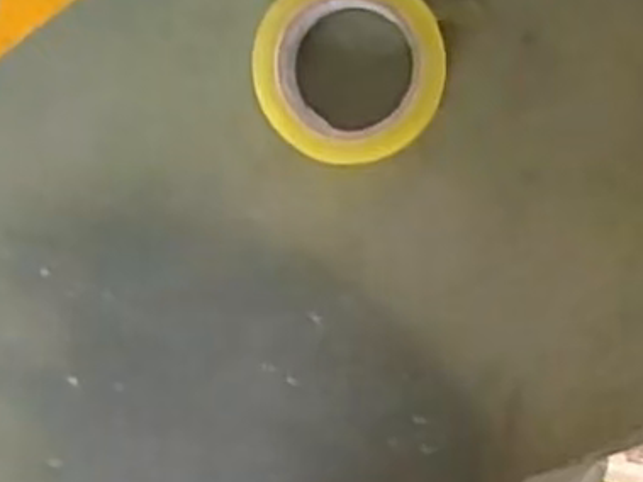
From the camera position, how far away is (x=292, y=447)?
2.356 feet

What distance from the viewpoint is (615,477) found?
17.12 inches

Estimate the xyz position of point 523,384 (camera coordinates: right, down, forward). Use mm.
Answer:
(125, 89, 684)

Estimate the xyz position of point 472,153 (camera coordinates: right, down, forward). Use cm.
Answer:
(9.3, -5.4, 69.1)

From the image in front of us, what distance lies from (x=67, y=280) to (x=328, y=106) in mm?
203

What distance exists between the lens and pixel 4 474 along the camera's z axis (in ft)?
2.410

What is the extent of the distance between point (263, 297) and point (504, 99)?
197 millimetres

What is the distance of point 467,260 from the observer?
69.5cm

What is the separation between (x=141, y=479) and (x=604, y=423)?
29.9 centimetres

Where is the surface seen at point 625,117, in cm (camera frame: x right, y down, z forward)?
(18.2, -7.3, 66.9)

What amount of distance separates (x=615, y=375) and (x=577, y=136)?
0.148m

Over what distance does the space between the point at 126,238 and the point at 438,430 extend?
0.769 feet

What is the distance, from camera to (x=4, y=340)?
0.728 m

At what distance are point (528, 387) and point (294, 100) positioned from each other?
22.5cm

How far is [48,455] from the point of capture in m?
0.725

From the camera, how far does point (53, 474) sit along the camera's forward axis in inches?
28.57

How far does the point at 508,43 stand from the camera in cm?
67.9

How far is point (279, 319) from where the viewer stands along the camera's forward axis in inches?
28.40
